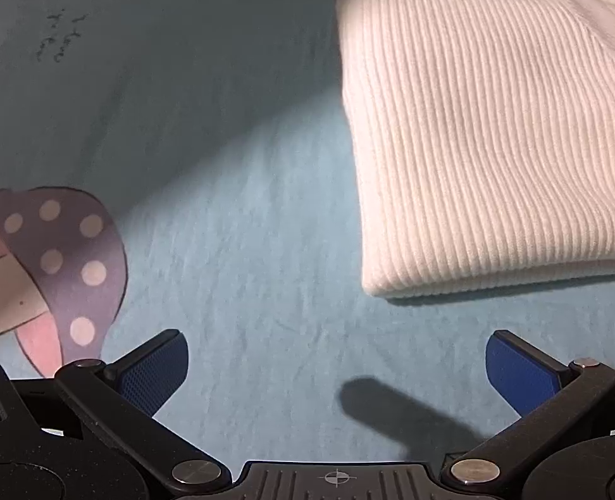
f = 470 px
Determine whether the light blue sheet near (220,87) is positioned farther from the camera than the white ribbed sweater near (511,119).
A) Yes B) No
A

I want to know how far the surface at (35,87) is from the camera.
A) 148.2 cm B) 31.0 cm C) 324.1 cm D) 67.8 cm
B

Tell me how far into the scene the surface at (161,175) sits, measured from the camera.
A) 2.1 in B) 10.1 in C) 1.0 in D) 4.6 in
B

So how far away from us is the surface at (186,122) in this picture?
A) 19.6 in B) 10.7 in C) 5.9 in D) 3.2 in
B

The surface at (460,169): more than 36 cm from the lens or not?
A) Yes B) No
B

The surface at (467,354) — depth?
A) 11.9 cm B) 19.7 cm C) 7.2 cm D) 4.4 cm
B

